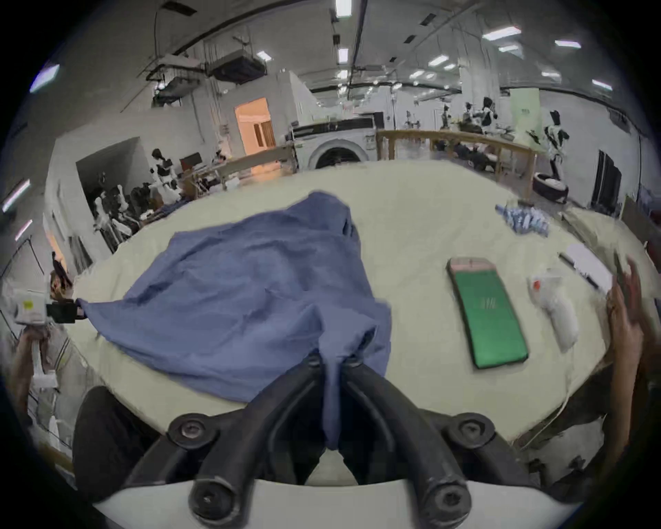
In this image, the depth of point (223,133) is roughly 4.620 m.
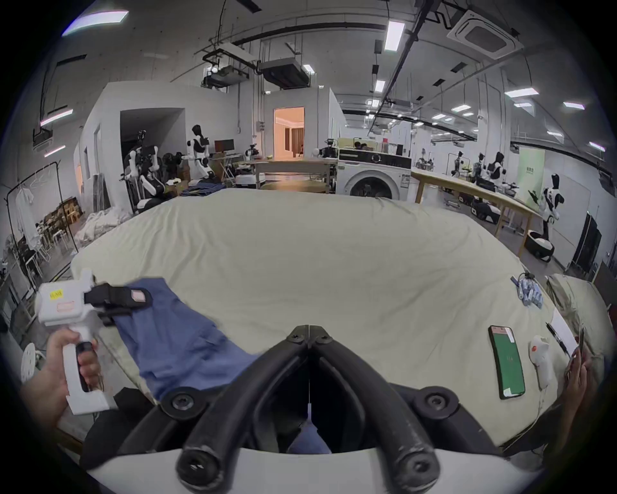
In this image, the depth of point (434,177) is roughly 1.134 m.
